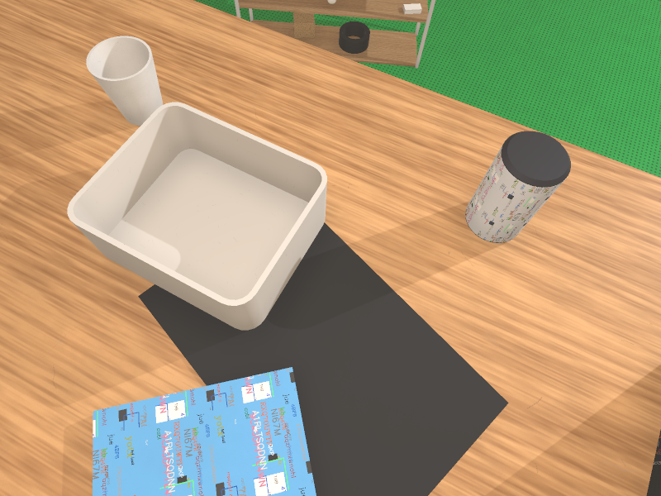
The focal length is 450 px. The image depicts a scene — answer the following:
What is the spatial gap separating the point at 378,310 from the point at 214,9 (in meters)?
0.527

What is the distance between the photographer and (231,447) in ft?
1.319

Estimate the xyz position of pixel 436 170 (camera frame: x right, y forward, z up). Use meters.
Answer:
(0.133, 0.563, 0.097)

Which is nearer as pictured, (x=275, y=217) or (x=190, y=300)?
(x=190, y=300)

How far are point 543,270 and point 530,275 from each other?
17 millimetres

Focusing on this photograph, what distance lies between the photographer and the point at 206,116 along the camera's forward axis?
0.488m

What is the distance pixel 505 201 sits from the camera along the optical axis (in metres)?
0.448

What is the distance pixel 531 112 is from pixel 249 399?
4.757ft

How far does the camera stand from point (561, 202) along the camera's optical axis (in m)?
0.548

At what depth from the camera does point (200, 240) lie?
503 mm

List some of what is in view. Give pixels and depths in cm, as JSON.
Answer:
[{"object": "can", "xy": [516, 185], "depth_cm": 42.3}, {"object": "bin", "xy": [205, 212], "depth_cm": 51.8}, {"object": "cup", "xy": [125, 63], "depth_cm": 55.4}]

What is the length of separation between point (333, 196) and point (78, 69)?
40.3cm

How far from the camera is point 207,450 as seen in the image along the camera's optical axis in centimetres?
40.0

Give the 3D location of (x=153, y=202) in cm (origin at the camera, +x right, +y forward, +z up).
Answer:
(-20.6, 52.2, 5.2)

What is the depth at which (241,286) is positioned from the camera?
480mm

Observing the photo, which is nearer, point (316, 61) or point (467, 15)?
point (316, 61)

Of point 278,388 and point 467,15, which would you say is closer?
point 278,388

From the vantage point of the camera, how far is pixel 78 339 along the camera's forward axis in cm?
45.4
